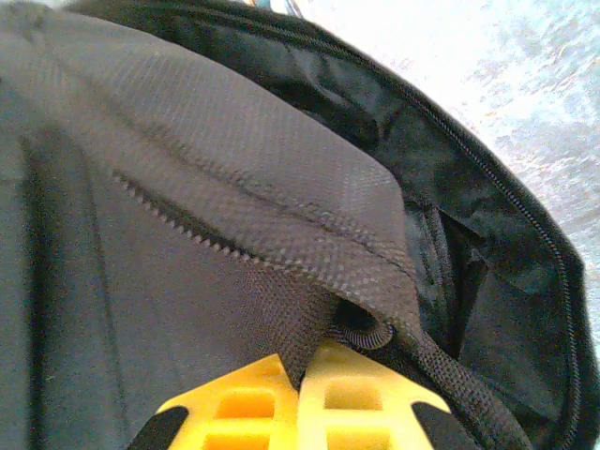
how much deeper in the frame is pixel (x=352, y=35) than pixel (x=249, y=399)
Measure in millimetres. Digits only.
Answer: 192
how much deeper in the frame is pixel (x=474, y=108) than pixel (x=269, y=433)
Measure in millimetres. Digits only.
Answer: 193
Compute the depth of pixel (x=434, y=38) in camera coordinates. Measure in millimetres. Digits only.
Answer: 257
If you measured straight from pixel (x=269, y=433) to pixel (x=352, y=35) with a ruler, what would you get, in millimetres? Digits only.
Answer: 271
In this image, is pixel (x=359, y=46) over 200 mm away from the camera?
Answer: Yes.
Pixel (x=578, y=154) is how far from the camera, in millimetres? Digits only.
Answer: 239
